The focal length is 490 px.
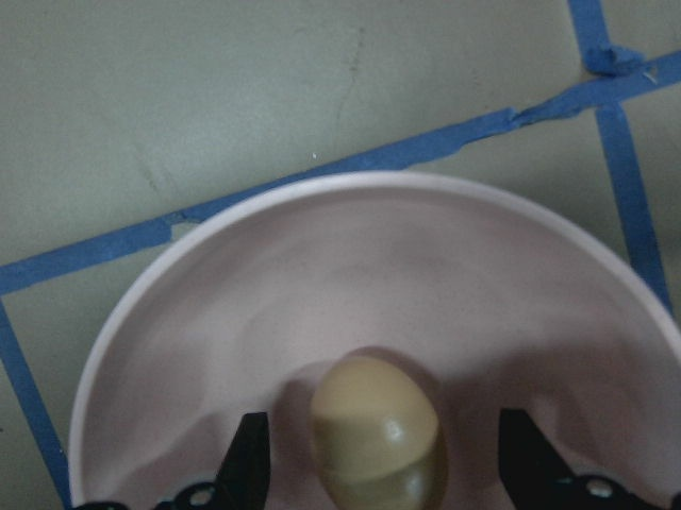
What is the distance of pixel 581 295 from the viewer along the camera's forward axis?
12.6 cm

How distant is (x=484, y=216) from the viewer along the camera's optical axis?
11.9 centimetres

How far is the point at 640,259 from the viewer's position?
0.556 ft

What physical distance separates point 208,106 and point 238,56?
0.02 m

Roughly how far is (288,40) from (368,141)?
0.141 feet

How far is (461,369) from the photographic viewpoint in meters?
0.17

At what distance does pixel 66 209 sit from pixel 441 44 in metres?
0.14

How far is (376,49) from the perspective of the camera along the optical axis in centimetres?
16.4

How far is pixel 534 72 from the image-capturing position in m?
0.16

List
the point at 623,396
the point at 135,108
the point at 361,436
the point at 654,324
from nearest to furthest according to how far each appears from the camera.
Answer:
the point at 654,324 < the point at 623,396 < the point at 361,436 < the point at 135,108

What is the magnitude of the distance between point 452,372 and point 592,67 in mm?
112

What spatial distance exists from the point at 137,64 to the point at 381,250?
4.18 inches

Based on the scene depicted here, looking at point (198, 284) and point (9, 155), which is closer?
point (198, 284)

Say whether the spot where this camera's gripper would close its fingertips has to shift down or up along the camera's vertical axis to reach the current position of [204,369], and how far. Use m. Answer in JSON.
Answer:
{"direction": "up", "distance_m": 0.020}

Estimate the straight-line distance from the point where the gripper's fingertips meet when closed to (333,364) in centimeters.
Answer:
3.0

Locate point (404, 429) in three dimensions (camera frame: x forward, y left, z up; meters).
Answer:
(0.151, -0.018, -0.054)

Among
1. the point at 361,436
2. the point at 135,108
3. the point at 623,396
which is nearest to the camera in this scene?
the point at 623,396

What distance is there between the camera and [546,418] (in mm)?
158

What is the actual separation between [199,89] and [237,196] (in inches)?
1.51

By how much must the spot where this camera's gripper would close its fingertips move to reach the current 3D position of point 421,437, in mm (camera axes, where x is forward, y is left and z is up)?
(-8, -12, 2)

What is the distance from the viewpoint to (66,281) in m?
0.18

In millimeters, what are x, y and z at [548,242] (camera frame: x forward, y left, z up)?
(114, -47, 3)

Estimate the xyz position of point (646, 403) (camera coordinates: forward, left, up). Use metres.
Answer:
(0.122, -0.075, -0.037)

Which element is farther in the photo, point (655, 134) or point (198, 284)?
point (655, 134)

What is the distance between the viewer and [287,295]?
16.8 cm

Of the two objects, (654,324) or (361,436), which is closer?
(654,324)

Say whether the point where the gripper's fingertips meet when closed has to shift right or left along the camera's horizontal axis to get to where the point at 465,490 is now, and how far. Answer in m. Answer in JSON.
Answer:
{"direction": "right", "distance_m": 0.031}
